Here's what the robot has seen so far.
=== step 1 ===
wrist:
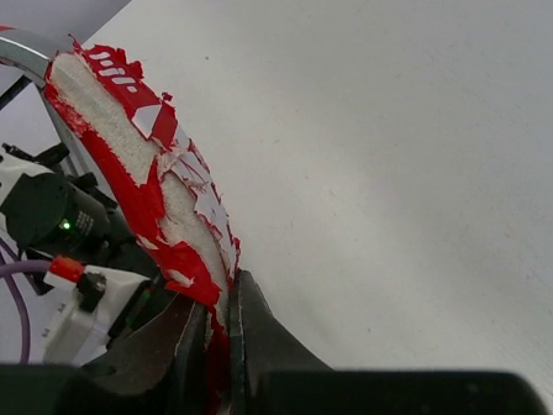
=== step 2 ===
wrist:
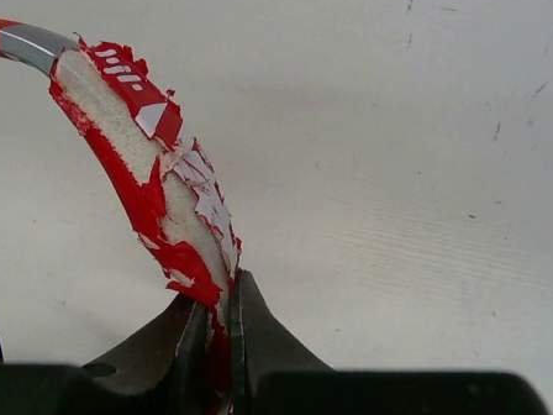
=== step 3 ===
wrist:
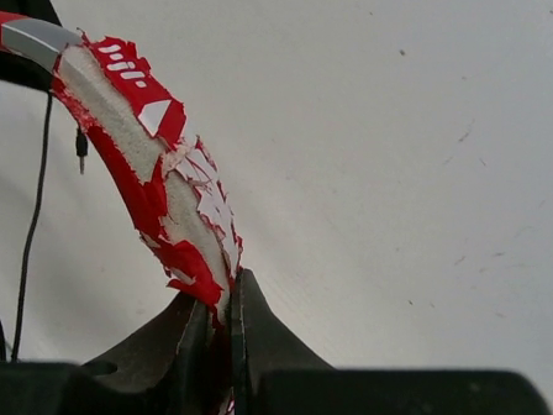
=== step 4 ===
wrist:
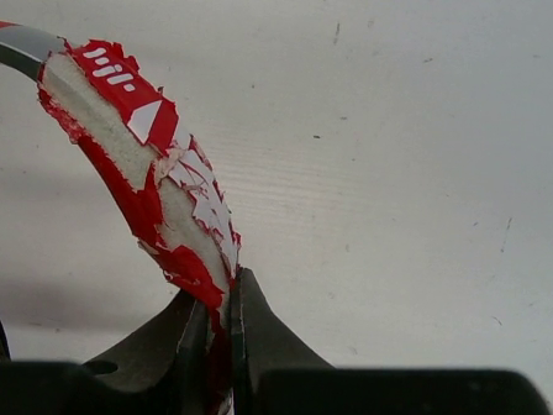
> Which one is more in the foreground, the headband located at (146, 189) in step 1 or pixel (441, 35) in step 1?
The headband located at (146, 189) in step 1.
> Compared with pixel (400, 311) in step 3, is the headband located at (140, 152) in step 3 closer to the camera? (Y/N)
Y.
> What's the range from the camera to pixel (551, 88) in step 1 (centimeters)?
Approximately 48.2 cm.
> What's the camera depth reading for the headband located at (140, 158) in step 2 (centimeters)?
Approximately 10.4 cm.
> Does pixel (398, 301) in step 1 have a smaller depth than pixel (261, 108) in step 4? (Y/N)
N.
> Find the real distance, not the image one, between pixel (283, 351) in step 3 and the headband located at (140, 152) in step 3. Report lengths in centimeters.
Approximately 5.2 cm.
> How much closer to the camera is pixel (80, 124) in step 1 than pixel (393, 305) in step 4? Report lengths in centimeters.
21.6 cm.
